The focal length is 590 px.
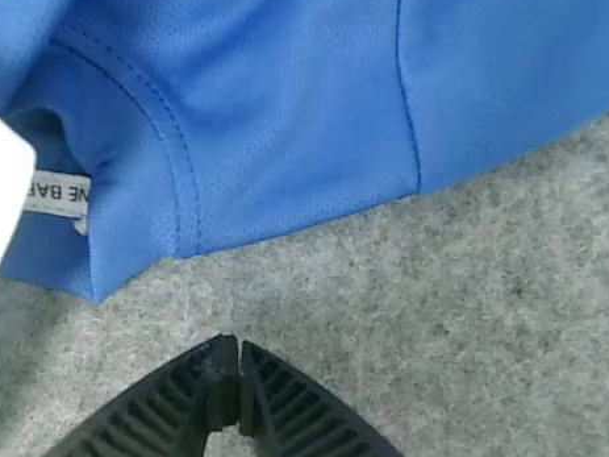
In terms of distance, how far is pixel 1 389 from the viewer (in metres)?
0.134

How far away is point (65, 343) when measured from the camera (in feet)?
0.446

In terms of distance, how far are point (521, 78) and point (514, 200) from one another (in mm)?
27

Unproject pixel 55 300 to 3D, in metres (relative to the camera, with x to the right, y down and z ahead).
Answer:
(-0.059, 0.017, 0.138)

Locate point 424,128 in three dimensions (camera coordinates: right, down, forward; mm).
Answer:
(26, -22, 132)

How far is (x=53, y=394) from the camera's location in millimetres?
134

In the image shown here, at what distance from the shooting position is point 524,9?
0.448 feet

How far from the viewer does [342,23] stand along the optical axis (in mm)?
131

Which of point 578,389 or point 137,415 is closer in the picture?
point 137,415

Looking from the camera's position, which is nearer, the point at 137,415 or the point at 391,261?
the point at 137,415

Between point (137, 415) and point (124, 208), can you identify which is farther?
point (124, 208)

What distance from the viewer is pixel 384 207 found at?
0.142 m

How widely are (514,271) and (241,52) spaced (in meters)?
0.080

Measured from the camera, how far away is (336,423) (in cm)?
10.0

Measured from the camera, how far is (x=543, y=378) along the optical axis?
0.136 m

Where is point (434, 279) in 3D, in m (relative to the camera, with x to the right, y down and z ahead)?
(0.030, 0.012, 0.139)

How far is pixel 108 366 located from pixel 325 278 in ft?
0.180

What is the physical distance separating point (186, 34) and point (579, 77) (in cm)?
8.9

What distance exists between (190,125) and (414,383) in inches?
3.03

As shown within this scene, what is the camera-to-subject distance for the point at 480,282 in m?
0.139

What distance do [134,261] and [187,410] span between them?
0.043 metres
